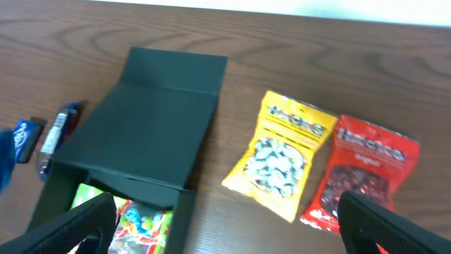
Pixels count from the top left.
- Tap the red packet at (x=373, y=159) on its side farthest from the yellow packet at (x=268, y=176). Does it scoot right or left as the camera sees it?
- Left
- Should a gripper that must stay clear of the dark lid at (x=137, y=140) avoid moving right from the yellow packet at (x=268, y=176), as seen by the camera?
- No
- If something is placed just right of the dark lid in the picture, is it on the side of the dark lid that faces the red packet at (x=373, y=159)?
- Yes
